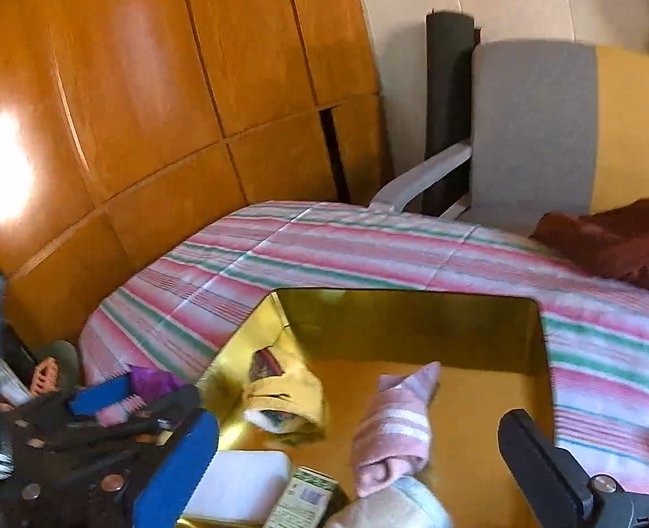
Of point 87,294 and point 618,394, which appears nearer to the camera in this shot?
point 618,394

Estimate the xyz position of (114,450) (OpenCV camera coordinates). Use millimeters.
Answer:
(-87, 69, 100)

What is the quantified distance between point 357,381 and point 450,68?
1.04 metres

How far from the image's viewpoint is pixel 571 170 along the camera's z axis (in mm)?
694

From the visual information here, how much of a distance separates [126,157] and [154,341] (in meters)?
0.52

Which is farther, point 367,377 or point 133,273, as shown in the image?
point 133,273

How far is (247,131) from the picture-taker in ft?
3.07

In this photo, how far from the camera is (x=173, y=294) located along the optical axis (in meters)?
0.54

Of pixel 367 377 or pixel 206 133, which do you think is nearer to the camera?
pixel 367 377

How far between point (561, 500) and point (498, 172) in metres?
0.98

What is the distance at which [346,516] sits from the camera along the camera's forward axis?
15.2 centimetres

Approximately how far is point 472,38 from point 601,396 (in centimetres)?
112.4

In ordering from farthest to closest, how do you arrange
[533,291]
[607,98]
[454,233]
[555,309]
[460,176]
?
1. [460,176]
2. [607,98]
3. [454,233]
4. [533,291]
5. [555,309]

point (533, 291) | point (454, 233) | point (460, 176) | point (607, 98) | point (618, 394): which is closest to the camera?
point (618, 394)

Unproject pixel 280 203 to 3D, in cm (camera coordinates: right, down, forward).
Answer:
(-10.4, -14.2, 77.2)

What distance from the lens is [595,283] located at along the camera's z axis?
0.991 ft

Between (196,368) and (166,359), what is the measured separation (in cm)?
6.2

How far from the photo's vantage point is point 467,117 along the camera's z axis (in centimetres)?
95.0

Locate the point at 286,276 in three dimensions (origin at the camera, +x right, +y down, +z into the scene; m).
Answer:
(-0.055, 0.018, 0.482)

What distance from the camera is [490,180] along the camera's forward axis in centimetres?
89.3

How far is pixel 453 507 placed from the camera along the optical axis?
0.560 ft

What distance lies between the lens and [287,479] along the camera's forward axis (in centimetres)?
20.4

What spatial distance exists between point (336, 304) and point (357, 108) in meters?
1.11
